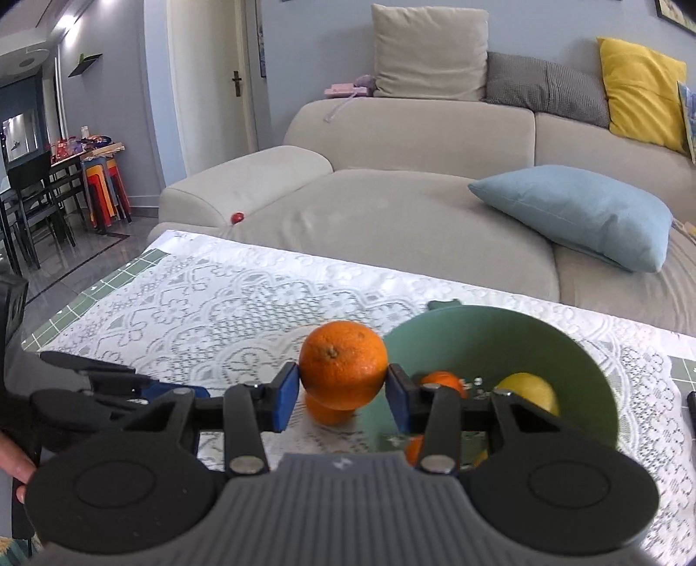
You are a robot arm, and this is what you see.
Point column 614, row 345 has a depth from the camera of 31.3 cm.
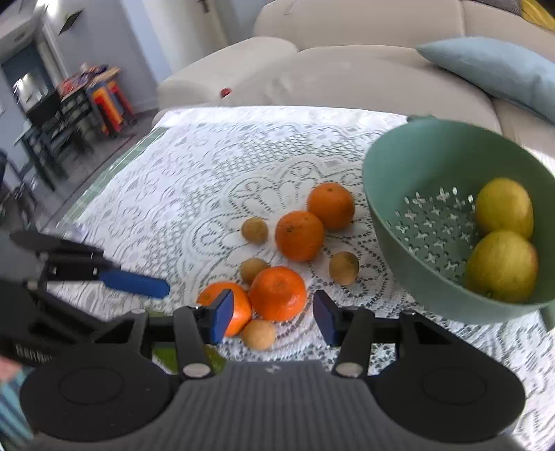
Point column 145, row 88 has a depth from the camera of 198.4 cm.
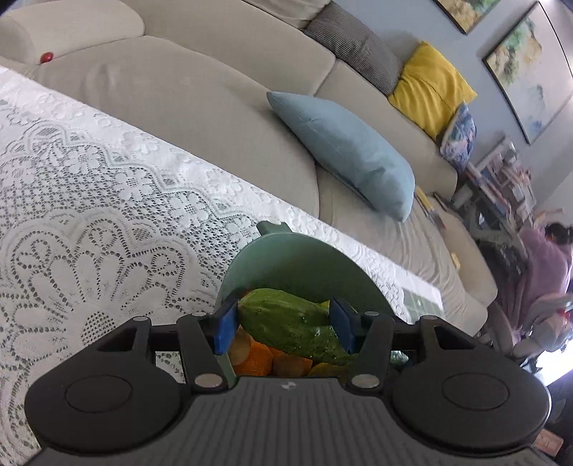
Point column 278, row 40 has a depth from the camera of 83.4 cm.
